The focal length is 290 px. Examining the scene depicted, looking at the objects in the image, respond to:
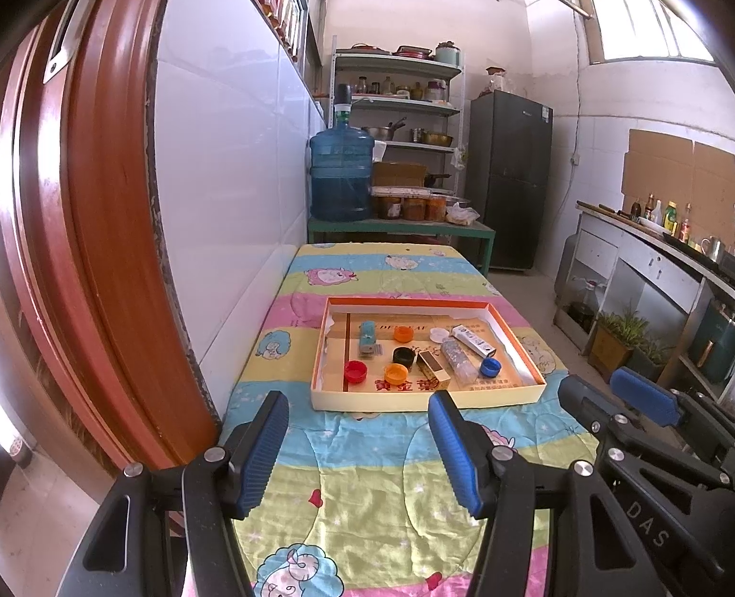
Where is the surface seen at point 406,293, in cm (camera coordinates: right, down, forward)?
(8.0, -1.1, 60.5)

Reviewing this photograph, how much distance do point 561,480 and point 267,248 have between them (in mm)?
567

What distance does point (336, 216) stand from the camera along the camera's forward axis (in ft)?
3.850

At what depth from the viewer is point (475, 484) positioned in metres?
0.065

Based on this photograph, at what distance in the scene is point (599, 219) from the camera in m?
1.100

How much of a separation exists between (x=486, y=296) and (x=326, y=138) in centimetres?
86.1

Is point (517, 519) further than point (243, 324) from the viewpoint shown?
No

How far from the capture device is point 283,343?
436 millimetres

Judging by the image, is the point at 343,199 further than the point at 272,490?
Yes

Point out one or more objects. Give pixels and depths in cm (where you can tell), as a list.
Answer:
- black cap [403,355]: 40.4 cm
- red cap [355,371]: 37.8 cm
- clear tube [457,361]
- dark fridge [509,178]: 191.6 cm
- white tiled wall [230,187]: 33.9 cm
- water jug [341,178]

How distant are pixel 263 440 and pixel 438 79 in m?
2.836

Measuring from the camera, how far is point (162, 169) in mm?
184

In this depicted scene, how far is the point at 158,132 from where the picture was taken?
16.4cm

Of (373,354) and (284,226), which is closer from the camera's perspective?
(373,354)

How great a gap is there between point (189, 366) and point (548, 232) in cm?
265.2

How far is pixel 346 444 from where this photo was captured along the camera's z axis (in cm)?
27.9

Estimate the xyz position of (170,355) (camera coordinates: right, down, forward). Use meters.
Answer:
(-0.176, 0.048, 0.215)

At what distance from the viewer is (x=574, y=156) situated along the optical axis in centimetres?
168.1
